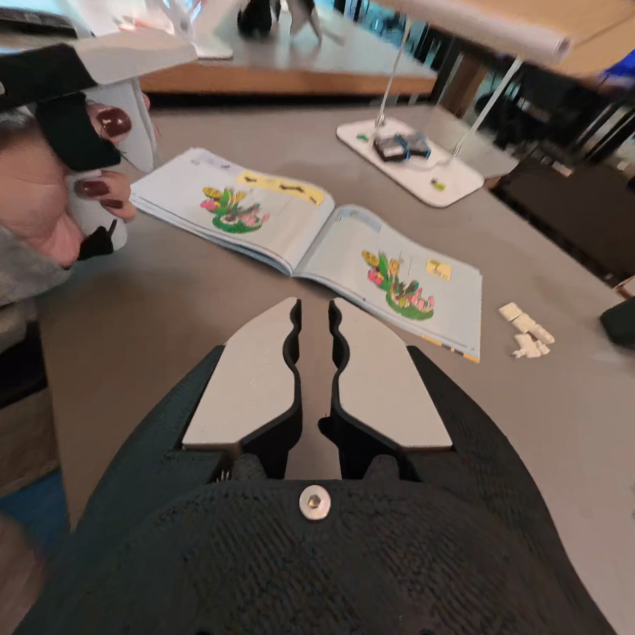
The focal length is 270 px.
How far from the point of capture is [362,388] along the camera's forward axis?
7.8 cm

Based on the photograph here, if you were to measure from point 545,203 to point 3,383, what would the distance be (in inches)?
28.33

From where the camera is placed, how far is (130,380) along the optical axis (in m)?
0.181

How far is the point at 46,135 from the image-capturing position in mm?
132

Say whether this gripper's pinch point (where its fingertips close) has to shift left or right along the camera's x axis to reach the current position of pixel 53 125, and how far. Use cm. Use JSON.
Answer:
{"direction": "left", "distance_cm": 13.0}

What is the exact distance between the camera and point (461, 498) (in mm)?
54

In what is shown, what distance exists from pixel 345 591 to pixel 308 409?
0.515ft

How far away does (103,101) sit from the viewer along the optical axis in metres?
0.142

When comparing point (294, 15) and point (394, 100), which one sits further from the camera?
point (394, 100)

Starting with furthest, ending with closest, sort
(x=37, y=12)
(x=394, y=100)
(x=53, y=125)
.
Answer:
(x=394, y=100) → (x=37, y=12) → (x=53, y=125)

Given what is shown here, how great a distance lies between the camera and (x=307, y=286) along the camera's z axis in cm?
25.6

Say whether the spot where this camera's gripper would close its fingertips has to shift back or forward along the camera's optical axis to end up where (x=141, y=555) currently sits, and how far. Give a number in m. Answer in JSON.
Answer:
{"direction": "back", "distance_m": 0.101}

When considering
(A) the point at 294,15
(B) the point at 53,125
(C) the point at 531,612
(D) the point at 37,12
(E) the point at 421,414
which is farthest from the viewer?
(A) the point at 294,15

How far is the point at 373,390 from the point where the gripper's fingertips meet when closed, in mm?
75

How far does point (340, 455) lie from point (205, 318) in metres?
0.146

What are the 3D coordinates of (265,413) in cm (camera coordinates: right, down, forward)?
(-1.4, 2.6, 7.1)

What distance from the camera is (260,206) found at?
0.943ft

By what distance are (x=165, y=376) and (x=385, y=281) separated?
21.3 cm

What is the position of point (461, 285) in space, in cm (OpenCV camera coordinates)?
(16.3, -3.6, 30.1)

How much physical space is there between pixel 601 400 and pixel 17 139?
472mm

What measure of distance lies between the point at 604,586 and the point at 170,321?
0.346 metres

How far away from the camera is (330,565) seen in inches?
1.67

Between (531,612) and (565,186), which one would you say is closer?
(531,612)

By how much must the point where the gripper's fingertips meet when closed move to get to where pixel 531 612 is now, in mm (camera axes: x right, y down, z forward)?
(31, 50, -106)

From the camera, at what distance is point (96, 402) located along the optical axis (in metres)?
0.169

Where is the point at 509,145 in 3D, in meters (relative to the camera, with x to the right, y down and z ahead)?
(1.130, -1.017, 1.570)

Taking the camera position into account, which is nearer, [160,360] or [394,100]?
[160,360]
